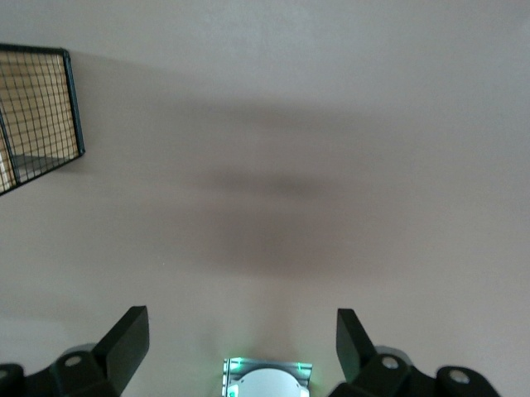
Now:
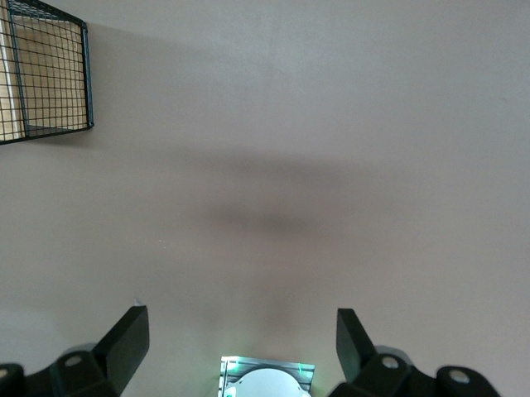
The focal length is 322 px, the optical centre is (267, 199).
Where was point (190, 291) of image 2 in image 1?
[191, 301]
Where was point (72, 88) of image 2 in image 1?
[59, 117]
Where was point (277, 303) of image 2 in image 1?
[275, 310]
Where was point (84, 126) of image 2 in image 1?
[75, 154]
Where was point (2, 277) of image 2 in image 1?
[11, 293]
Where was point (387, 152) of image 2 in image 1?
[380, 169]
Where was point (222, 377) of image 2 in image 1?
[225, 375]
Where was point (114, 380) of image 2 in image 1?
on the gripper
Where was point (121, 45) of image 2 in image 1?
[105, 72]
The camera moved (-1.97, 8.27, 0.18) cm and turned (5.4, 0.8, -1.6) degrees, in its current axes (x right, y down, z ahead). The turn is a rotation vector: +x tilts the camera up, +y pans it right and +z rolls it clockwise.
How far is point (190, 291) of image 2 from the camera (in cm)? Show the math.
Match in image 1: (191, 301)
Lens distortion: small
Corrected for the turn = (191, 301) rotated by (-5.4, -0.8, 1.6) degrees = (180, 334)
Shift in y = 334 - 291 = 43 px
Pixels from centre = 334 - 199 = 135 px
Depth = (focal length × move down - pixels from centre × move ahead) / shift = (322 × 8.27 - 135 × 0.18) / 43 = (2662.94 - 24.3) / 43 = 2638.64 / 43 = 61.4 cm
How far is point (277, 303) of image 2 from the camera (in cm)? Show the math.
Match in image 1: (275, 310)
Lens distortion: small
Corrected for the turn = (275, 310) rotated by (-5.4, -0.8, 1.6) degrees = (267, 345)
Shift in y = 345 - 303 = 42 px
Pixels from centre = 345 - 199 = 146 px
Depth = (focal length × move down - pixels from centre × move ahead) / shift = (322 × 8.27 - 146 × 0.18) / 42 = (2662.94 - 26.28) / 42 = 2636.66 / 42 = 62.8 cm
